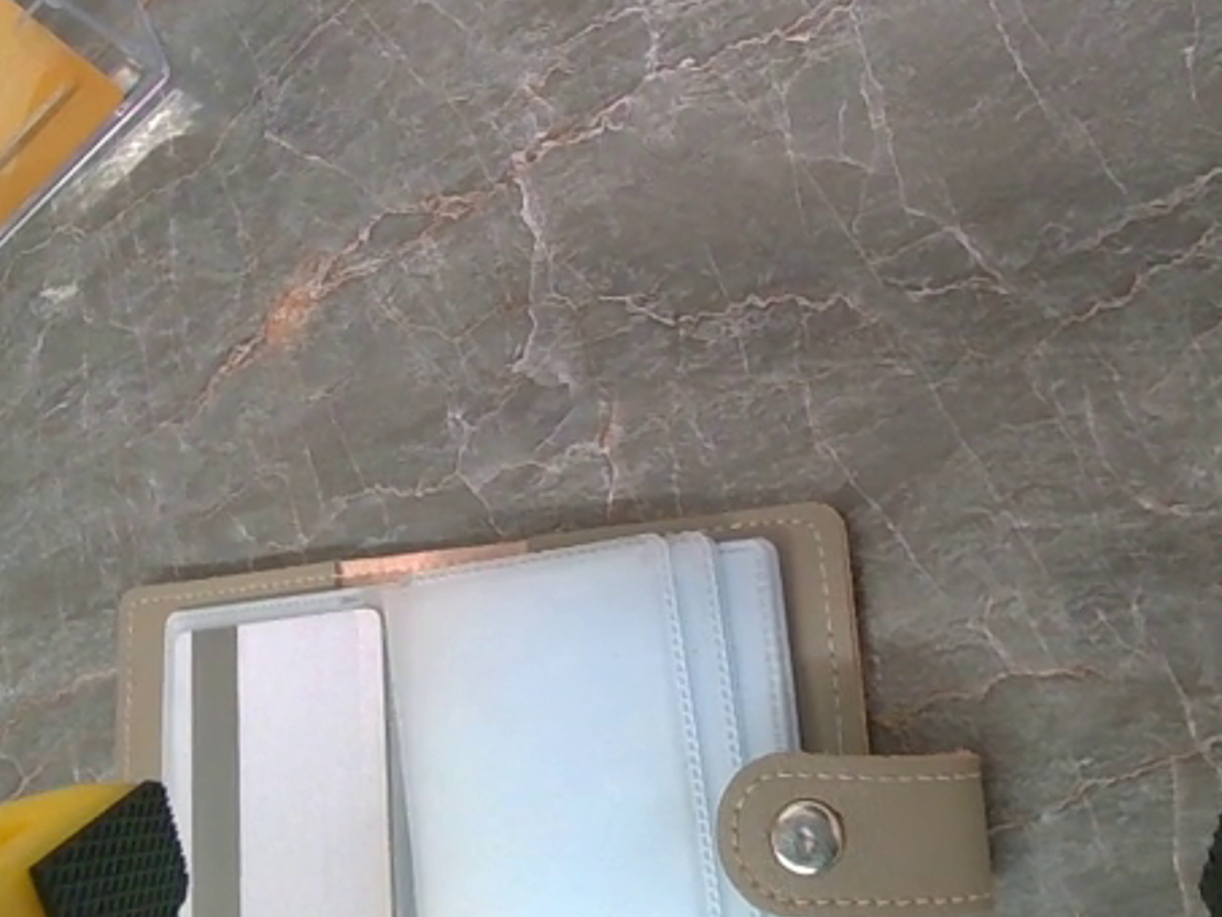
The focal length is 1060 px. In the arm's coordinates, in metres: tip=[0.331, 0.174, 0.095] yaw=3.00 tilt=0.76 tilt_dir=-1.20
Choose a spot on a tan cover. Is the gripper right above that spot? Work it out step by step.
Tan cover: pixel (913, 861)
Going straight down, the gripper lands at: (875, 761)
Offset right in the image ≈ 0.005 m
Offset up in the image ≈ -0.013 m
Image right, in the arm's axes = (cos(yaw), sin(yaw)) = (cos(3.00), sin(3.00)) = (-0.990, 0.141)
Image up, in the arm's axes = (-sin(yaw), cos(yaw)) = (-0.141, -0.990)
Move = offset right × image right + offset up × image up = 0.005 × (-0.990, 0.141) + (-0.013) × (-0.141, -0.990) = (-0.003, 0.014) m
Target = tip + move = (0.331, 0.174) + (-0.003, 0.014) = (0.328, 0.188) m
Length of the move = √((-0.003)² + 0.014²) = 0.014 m
Lined up (within 0.02 m)? 0.014 < 0.02, so yes
